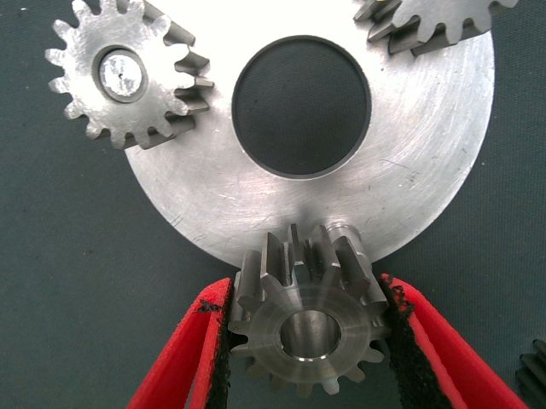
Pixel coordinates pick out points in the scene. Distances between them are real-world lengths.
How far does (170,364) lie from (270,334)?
0.025 meters

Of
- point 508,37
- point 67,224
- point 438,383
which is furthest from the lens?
point 67,224

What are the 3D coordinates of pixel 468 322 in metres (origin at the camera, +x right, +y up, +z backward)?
(0.091, -0.059, -0.156)

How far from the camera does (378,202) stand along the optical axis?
130mm

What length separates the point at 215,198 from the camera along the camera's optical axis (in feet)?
0.428

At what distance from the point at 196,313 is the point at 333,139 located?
0.083m

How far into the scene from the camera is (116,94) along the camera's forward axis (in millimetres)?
95

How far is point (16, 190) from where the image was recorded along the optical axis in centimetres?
13.9

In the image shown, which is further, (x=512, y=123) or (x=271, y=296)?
(x=512, y=123)

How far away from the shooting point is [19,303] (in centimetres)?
15.7

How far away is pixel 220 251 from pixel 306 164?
0.051 m

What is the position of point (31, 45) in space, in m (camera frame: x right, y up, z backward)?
(-0.092, 0.058, -0.121)

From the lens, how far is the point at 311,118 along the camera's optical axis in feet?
0.415

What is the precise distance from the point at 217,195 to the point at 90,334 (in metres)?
0.103

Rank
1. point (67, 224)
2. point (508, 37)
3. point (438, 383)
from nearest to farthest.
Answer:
1. point (438, 383)
2. point (508, 37)
3. point (67, 224)

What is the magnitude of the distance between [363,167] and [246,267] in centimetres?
6.3

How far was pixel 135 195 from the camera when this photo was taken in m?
0.137

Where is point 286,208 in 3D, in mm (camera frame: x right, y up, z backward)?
(3, -3, -131)

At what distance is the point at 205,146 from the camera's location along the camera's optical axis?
124 mm

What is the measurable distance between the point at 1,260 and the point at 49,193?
1.72 inches

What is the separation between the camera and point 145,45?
0.089m

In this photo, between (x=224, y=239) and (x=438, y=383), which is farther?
(x=224, y=239)

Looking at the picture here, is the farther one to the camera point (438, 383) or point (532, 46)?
point (532, 46)
